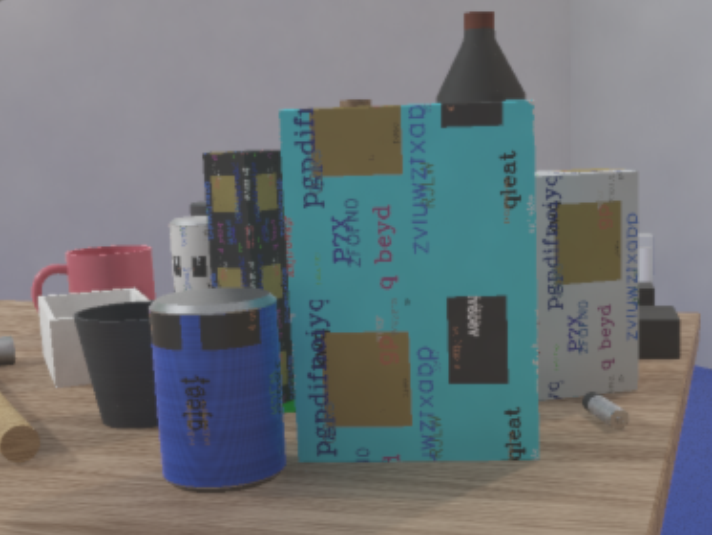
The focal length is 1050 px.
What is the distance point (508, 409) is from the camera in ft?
2.06

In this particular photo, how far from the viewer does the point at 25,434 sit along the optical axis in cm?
67.8

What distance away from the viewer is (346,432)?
0.64 metres

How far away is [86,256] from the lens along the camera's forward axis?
106.5 cm

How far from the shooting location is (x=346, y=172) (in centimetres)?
62.3

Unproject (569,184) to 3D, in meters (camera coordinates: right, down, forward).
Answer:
(0.154, -0.060, 0.751)

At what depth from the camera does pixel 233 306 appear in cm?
59.1

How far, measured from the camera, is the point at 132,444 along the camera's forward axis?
2.331ft

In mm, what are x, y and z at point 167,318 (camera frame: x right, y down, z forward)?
(-106, 29, 593)

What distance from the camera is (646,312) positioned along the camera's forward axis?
2.998 ft

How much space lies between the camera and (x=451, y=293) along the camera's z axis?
62.4cm

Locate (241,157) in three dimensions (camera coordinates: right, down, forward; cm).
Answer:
(-8.1, -7.7, 75.0)
